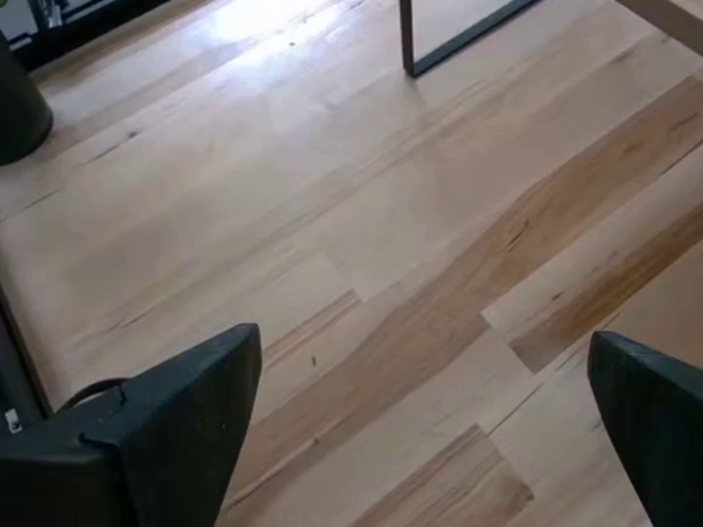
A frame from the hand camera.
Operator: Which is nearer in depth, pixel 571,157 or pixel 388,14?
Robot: Pixel 571,157
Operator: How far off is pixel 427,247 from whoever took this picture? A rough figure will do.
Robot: Around 306 mm
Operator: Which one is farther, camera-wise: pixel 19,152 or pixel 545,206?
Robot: Pixel 19,152
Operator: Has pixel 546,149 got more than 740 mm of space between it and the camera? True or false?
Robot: False
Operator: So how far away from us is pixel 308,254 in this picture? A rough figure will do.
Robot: Around 314 mm
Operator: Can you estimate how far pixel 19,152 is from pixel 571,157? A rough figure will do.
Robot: Around 379 mm
